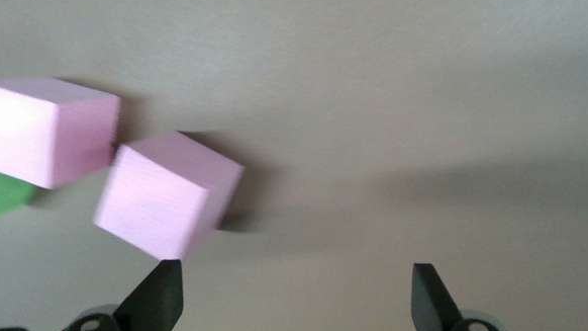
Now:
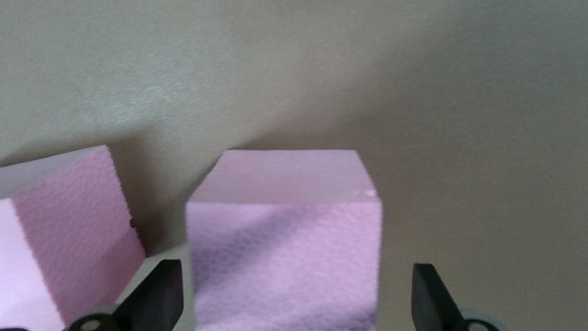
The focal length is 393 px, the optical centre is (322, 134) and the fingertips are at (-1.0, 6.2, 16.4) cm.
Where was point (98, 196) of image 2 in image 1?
[100, 122]
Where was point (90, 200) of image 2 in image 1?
[95, 122]
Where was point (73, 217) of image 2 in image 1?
[82, 127]
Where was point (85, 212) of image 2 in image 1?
[89, 127]
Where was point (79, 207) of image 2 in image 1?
[88, 123]
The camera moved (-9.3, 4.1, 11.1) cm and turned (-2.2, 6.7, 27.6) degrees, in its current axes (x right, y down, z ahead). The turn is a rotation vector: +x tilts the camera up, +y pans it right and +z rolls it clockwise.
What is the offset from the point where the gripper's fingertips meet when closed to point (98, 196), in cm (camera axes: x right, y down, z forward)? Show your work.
Same point in image 1: (100, 122)
Lens distortion: small
Corrected for the turn = (100, 122) rotated by (2.2, -6.7, -27.6) degrees = (56, 229)
Disparity in x = 56 - 98 = -42 px
Pixels from centre = 56 - 322 = -266 px
Depth = (focal length × move right - pixels from centre × move ahead) / disparity = (393 × (-9.3) - (-266) × 11.1) / (-42) = (-3654.9 - (-2952.6)) / (-42) = -702.3 / (-42) = 16.7 cm
Right of the camera = (x - centre x) × depth / focal length = (98 - 322) × 16.7 / 393 = -9.5 cm
Down from the camera = (y - centre y) × depth / focal length = (196 - 134) × 16.7 / 393 = 2.6 cm
From the fingertips = (right, down, depth) - fingertips = (-9.5, 2.6, 16.7) - (-1.0, 6.2, 16.4) = (-8.5, -3.6, 0.3) cm
Would the fingertips close on that exact spot? no
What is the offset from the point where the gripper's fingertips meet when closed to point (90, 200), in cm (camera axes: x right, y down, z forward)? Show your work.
Same point in image 1: (95, 122)
Lens distortion: small
Corrected for the turn = (95, 122) rotated by (2.2, -6.7, -27.6) degrees = (50, 232)
Disparity in x = 50 - 90 = -40 px
Pixels from centre = 50 - 322 = -272 px
Depth = (focal length × move right - pixels from centre × move ahead) / disparity = (393 × (-9.3) - (-272) × 11.1) / (-40) = (-3654.9 - (-3019.2)) / (-40) = -635.7 / (-40) = 15.9 cm
Right of the camera = (x - centre x) × depth / focal length = (90 - 322) × 15.9 / 393 = -9.4 cm
Down from the camera = (y - centre y) × depth / focal length = (200 - 134) × 15.9 / 393 = 2.7 cm
From the fingertips = (right, down, depth) - fingertips = (-9.4, 2.7, 15.9) - (-1.0, 6.2, 16.4) = (-8.4, -3.5, -0.5) cm
Would the fingertips close on that exact spot? no
